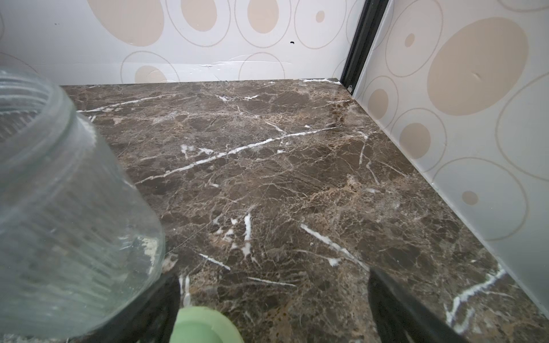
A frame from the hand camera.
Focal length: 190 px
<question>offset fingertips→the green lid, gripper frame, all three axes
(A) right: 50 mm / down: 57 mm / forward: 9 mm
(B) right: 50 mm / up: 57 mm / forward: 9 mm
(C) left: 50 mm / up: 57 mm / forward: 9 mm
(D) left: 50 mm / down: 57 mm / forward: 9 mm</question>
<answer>D</answer>
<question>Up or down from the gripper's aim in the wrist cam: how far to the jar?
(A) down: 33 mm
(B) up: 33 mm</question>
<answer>B</answer>
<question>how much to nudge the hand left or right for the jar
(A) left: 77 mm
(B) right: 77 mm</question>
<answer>A</answer>
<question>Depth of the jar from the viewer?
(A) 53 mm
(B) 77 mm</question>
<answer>B</answer>
